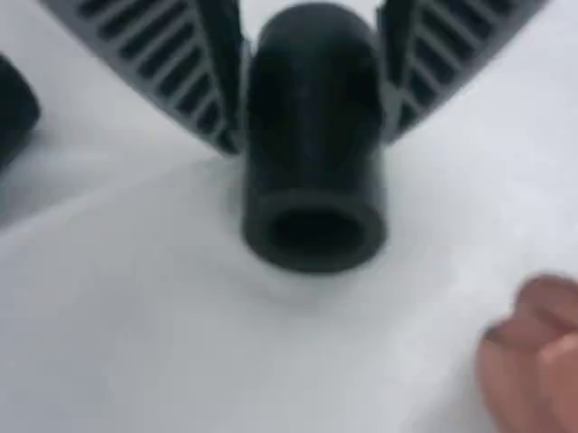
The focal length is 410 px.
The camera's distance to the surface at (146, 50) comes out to 83 millimeters.
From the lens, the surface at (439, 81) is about 88 millimeters away.
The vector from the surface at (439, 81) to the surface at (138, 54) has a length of 63 millimeters.
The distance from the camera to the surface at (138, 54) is 83 millimeters.
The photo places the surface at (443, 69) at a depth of 86 millimeters.
